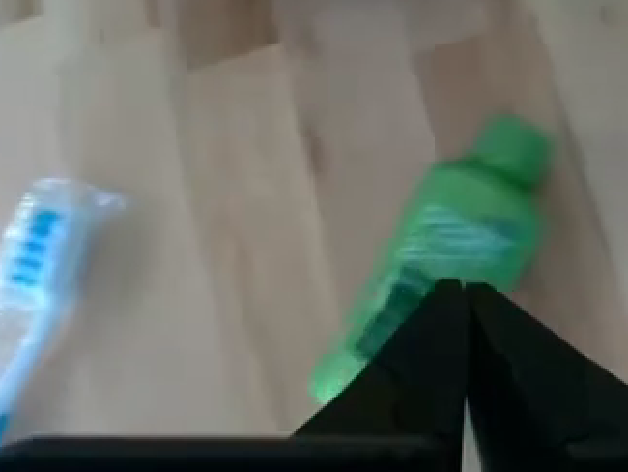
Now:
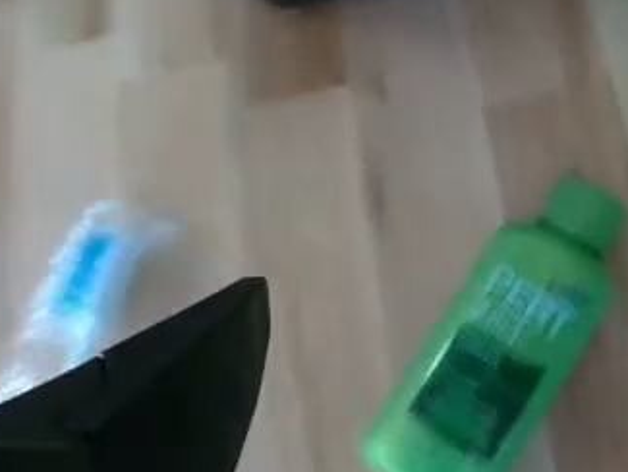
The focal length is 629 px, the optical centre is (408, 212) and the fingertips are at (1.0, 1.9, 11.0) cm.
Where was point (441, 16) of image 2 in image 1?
out of view
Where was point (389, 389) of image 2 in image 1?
[338, 329]
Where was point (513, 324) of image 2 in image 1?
[448, 256]
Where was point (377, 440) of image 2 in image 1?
[328, 377]
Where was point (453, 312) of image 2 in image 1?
[392, 251]
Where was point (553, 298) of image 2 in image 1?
[485, 230]
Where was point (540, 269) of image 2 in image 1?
[470, 205]
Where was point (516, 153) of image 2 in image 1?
[447, 97]
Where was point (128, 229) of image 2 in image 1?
[75, 202]
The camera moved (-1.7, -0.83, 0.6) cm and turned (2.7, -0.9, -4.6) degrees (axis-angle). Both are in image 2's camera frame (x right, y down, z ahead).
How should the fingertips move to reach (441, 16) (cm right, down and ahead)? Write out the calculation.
Match in image 1: out of view, so can't triangulate
Depth ≈ 22.7 cm
Right of the camera = (x - centre x) * depth / focal length = (441 - 408) * 22.7 / 629 = 1.2 cm
Down from the camera = (y - centre y) * depth / focal length = (16 - 212) * 22.7 / 629 = -7.1 cm
Offset = (right, down, depth) - fingertips = (1.2, -7.1, 22.7) - (1.0, 1.9, 11.0) = (0.2, -9.0, 11.7) cm
Would the fingertips close on that exact spot? no
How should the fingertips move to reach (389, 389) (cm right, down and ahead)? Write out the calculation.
Match in image 1: (338, 329)
Lens distortion: small
Corrected for the turn = (338, 329) rotated by (-2.7, 0.9, 4.6) degrees = (337, 354)
Parallax in x = 337 - 389 = -52 px
Pixels from centre = 337 - 408 = -71 px
Depth = (focal length * move right - pixels from centre * move ahead) / parallax = (629 * (-1.7) - (-71) * 0.6) / (-52) = (-1069.3 - (-42.6)) / (-52) = -1026.7 / (-52) = 19.7 cm
Right of the camera = (x - centre x) * depth / focal length = (389 - 408) * 19.7 / 629 = -0.6 cm
Down from the camera = (y - centre y) * depth / focal length = (389 - 212) * 19.7 / 629 = 5.5 cm
Offset = (right, down, depth) - fingertips = (-0.6, 5.5, 19.7) - (1.0, 1.9, 11.0) = (-1.6, 3.6, 8.7) cm
Would the fingertips close on that exact spot? no
